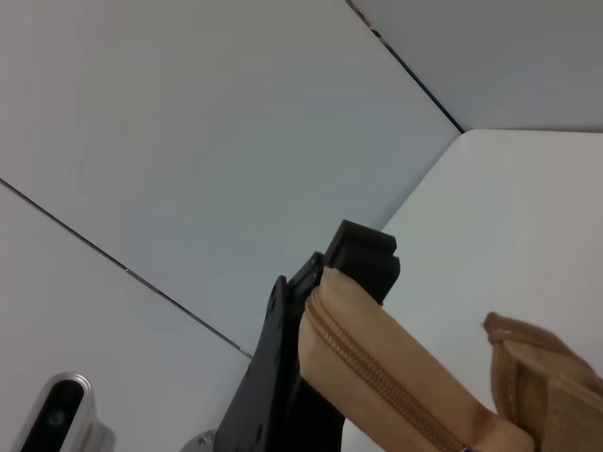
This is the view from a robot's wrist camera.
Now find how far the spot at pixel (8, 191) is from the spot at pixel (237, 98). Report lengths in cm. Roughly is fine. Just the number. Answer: 27
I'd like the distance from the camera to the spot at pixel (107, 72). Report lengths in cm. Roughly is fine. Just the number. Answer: 61
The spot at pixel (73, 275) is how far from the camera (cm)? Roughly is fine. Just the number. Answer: 65
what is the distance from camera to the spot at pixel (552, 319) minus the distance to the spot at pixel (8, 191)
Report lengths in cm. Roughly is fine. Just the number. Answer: -17
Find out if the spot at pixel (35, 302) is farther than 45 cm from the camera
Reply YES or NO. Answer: YES
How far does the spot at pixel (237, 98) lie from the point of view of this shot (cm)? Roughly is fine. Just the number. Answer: 66
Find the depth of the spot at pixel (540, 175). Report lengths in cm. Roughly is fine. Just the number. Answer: 56
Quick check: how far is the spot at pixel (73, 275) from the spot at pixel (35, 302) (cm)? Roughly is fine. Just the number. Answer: 5
